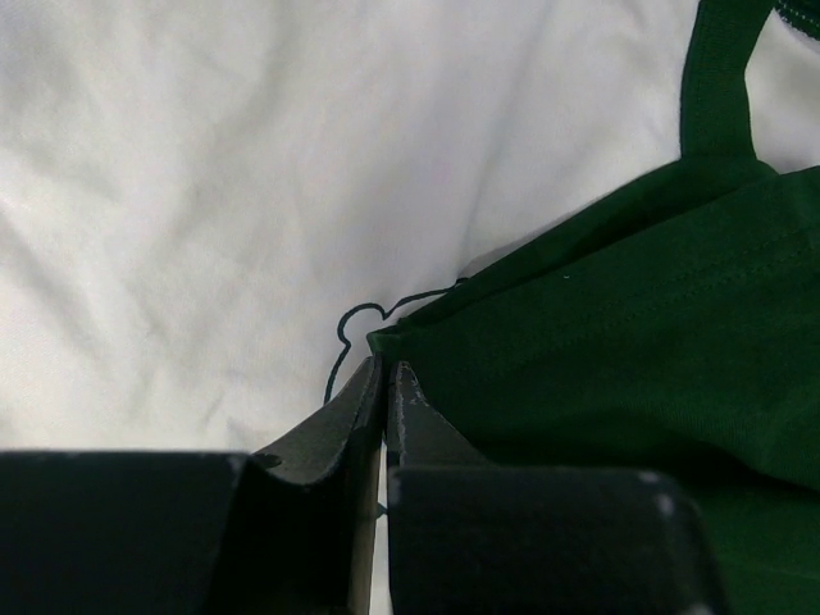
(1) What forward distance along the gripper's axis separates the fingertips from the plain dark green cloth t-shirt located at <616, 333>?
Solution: 0.013 metres
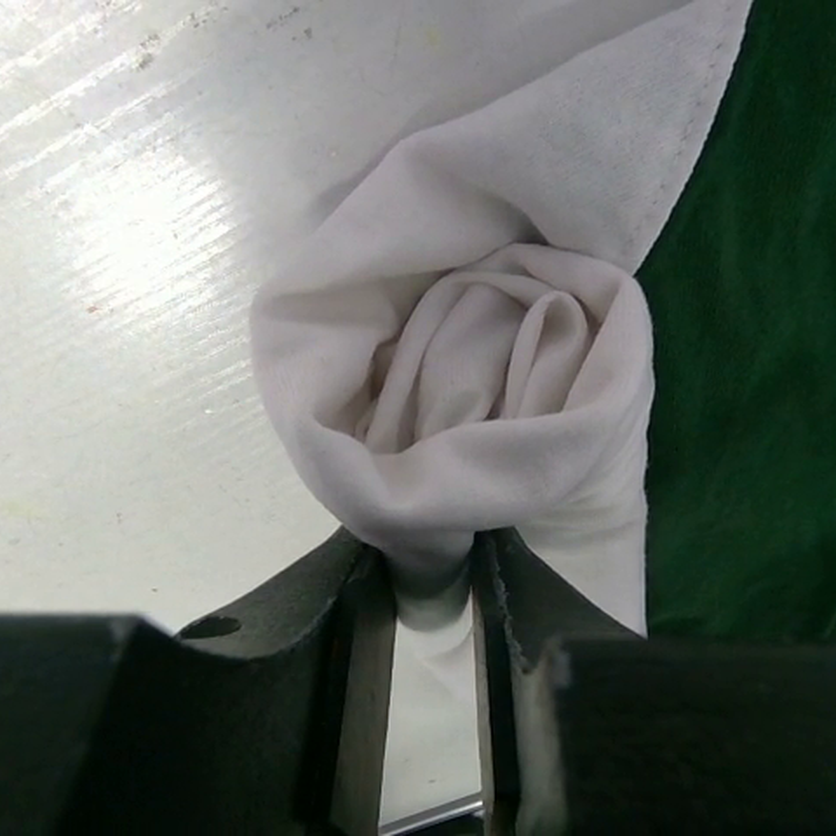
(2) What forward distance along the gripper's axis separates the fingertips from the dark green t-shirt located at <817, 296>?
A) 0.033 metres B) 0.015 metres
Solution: A) 0.033 metres
